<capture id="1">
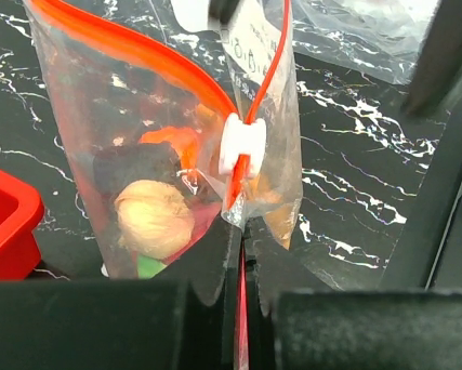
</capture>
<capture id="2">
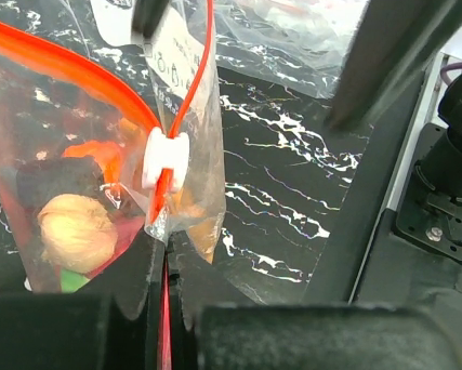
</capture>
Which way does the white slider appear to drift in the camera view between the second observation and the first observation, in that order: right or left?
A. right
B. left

A. right

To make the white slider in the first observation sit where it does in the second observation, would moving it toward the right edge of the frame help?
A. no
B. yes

A. no

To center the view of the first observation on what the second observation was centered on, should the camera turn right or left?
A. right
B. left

A. right

